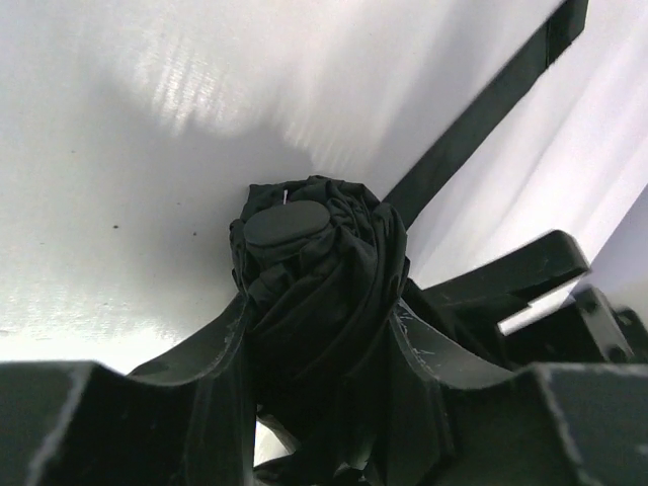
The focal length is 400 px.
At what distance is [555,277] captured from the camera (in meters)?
0.161

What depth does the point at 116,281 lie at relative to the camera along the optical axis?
0.373 ft

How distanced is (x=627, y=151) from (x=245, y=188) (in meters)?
0.457

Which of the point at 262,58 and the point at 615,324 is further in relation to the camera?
the point at 615,324

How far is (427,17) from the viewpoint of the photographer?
139mm

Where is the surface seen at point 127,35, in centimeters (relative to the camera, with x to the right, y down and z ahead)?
(-4.4, -4.6, 8.5)

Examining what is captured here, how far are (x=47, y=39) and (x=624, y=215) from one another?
75.5 cm

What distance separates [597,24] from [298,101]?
8.21 inches

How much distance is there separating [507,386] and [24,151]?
100 mm

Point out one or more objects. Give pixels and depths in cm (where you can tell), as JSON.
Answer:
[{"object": "canopy", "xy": [324, 273], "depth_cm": 10.1}, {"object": "black band", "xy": [486, 101]}]

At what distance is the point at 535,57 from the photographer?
0.648 feet

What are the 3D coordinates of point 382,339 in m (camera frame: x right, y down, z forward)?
(0.015, 0.025, 0.106)

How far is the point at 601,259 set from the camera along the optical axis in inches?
27.76

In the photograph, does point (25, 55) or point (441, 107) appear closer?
point (25, 55)

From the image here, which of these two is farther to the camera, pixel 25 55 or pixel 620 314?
pixel 620 314

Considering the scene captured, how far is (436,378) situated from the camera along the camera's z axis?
6.3 cm

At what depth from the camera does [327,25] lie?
11.5 cm

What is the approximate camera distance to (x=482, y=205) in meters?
0.248
